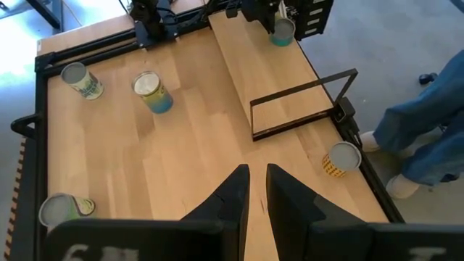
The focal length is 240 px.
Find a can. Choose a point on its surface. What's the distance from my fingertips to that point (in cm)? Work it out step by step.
Where the fingertips would meet: pixel (255, 173), depth ≈ 11.0 cm
Can: pixel (148, 88), depth ≈ 54.8 cm
Ahead = object depth - fingertip depth = 54.8 - 11.0 = 43.8 cm
Right of the fingertips ≈ -20.9 cm
Down from the fingertips ≈ -12.4 cm
Distance = sqrt(ahead^2 + right^2 + down^2) = sqrt(43.8^2 + (-20.9)^2 + (-12.4)^2) = 50.1 cm
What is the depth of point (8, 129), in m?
1.66
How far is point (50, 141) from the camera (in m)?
0.62
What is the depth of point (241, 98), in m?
0.57
